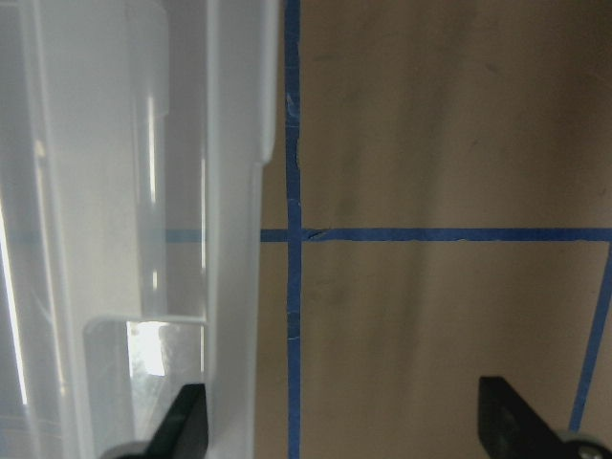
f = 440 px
Operator: Need depth of pixel 330,398 from the camera. Measure in cm. No need to be exact. Answer in a sentence.
Robot: Relative to the camera, pixel 330,398 sits at a depth of 36 cm.
Operator: Compare the depth of pixel 429,417 and pixel 597,90. Which is farther? Answer in a sentence.
Robot: Of the pair pixel 429,417 and pixel 597,90, the one farther out is pixel 429,417.
Operator: Tell me the distance between the camera and pixel 380,273. Measure in cm. No need to be exact. Answer in a sentence.
Robot: Relative to the camera, pixel 380,273 sits at a depth of 33 cm.
Operator: Say the depth of pixel 293,142. Measure in cm. No need to be exact. Answer in a sentence.
Robot: The picture puts pixel 293,142 at a depth of 30 cm.
Operator: Could you estimate how far pixel 525,44 is from the camera? Measure in cm. No need to be exact. Answer in a sentence.
Robot: The camera is separated from pixel 525,44 by 29 cm.
Operator: How far is pixel 455,404 from pixel 597,90? Measure in cm. No need to be exact. Answer in a sentence.
Robot: The segment joining pixel 455,404 and pixel 597,90 has a length of 26 cm.
Operator: Say how far pixel 380,273 is from pixel 525,44. Measure in cm. No need to be exact. Answer in a sentence.
Robot: The Euclidean distance from pixel 380,273 to pixel 525,44 measures 18 cm.
